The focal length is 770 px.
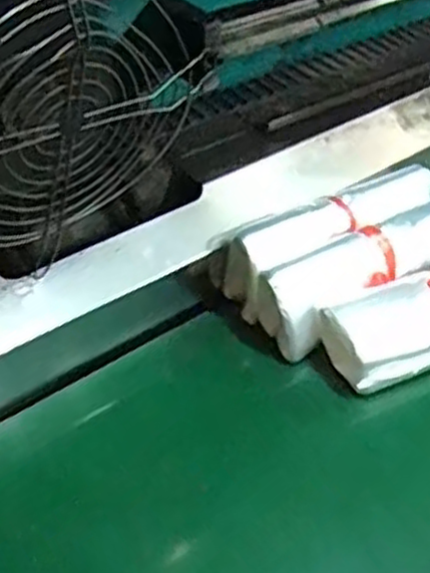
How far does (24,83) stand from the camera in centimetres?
36.7

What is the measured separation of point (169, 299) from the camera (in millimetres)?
587

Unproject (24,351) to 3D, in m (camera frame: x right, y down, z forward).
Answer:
(-0.125, 0.042, 0.505)

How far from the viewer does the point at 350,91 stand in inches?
26.13

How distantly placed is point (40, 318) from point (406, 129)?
0.376m

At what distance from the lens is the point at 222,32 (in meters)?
0.474

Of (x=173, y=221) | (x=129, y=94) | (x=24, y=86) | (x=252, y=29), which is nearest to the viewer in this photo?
(x=24, y=86)

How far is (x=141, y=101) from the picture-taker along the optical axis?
0.441 m

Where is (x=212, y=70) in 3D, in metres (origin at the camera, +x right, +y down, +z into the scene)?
(-0.002, -0.136, 0.478)

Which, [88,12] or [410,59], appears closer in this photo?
[88,12]

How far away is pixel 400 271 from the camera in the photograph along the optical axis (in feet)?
1.940

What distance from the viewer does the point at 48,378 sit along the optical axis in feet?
1.787

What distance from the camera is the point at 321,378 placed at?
0.573 metres

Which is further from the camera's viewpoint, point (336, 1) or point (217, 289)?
point (217, 289)

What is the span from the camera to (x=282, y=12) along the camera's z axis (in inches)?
19.96

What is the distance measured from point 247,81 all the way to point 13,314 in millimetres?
229

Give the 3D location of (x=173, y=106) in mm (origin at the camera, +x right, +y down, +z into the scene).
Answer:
(-26, -111, 470)

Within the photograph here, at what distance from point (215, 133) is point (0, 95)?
24.4cm

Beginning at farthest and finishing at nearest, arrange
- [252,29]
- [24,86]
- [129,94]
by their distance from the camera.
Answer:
[252,29]
[129,94]
[24,86]

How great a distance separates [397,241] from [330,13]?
17.8cm

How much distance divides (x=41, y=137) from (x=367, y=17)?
1.007ft

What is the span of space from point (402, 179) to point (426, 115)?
0.093m
